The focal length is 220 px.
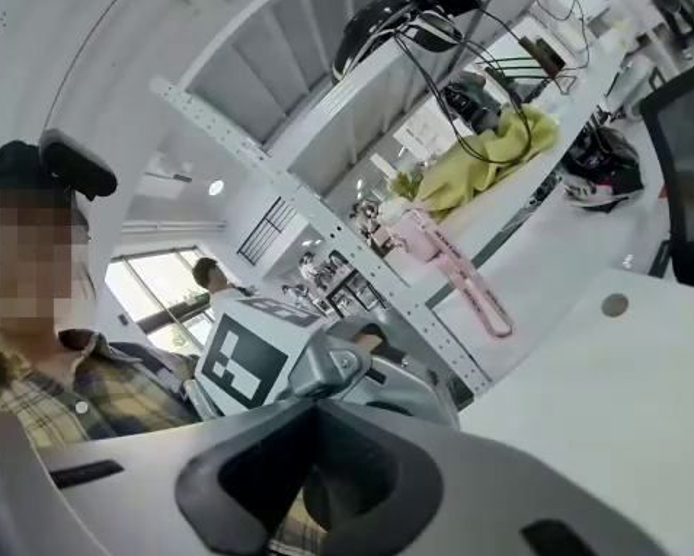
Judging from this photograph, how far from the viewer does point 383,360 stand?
0.430 feet

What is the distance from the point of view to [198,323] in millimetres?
3893

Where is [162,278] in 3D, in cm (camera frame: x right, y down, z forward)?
(-391.5, -3.6, 374.5)

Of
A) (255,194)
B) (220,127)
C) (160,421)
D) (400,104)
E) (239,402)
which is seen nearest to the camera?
(239,402)

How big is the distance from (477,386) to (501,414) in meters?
0.139

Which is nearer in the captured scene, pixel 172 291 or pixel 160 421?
pixel 160 421

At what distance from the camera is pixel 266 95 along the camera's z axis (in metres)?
0.707

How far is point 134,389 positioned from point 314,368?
0.841ft

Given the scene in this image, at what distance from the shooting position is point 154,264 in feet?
12.432

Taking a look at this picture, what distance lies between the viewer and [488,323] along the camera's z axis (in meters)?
0.500

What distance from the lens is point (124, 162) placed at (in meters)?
1.083

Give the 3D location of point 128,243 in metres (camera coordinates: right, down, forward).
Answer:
(-4.353, -0.779, 3.181)

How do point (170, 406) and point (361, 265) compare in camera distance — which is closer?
point (170, 406)

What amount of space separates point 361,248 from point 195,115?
553mm

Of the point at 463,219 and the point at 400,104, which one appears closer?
the point at 463,219

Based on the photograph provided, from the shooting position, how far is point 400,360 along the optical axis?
152mm

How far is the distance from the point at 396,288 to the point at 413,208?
17.9cm

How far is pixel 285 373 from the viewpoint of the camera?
117mm

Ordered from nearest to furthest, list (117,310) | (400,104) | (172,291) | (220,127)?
(220,127) < (400,104) < (117,310) < (172,291)

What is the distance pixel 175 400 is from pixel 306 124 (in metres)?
0.558

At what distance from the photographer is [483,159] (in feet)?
1.612

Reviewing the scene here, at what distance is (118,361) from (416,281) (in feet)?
1.810

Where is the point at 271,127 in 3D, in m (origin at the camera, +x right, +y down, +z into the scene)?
(-0.332, -0.713, 0.889)
